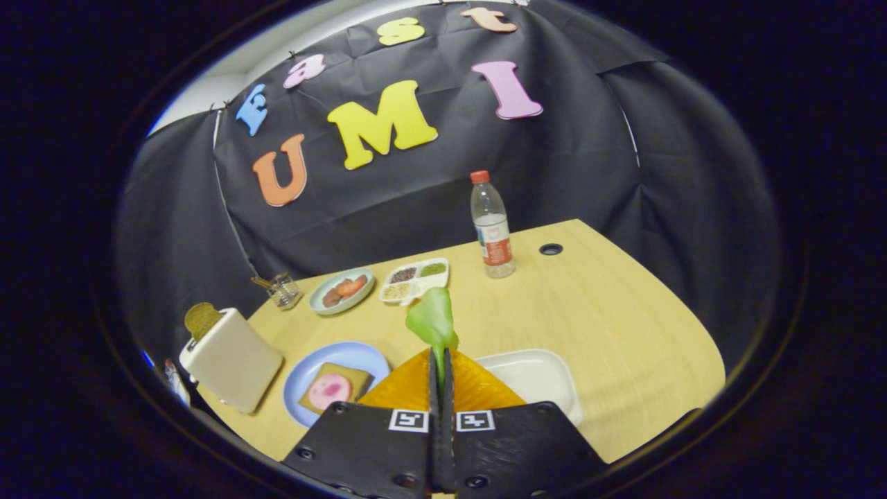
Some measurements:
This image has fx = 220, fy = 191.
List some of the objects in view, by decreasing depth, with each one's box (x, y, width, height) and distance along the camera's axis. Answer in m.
- orange letter: [253, 134, 54, 73]; 0.707 m
- yellow letter: [328, 80, 110, 90]; 0.585 m
- white divided tray: [378, 257, 72, 49]; 0.463 m
- plastic bottle: [471, 170, 44, 108]; 0.379 m
- blue plate: [283, 342, 107, 86]; 0.308 m
- pink sausage slice: [308, 374, 44, 37]; 0.213 m

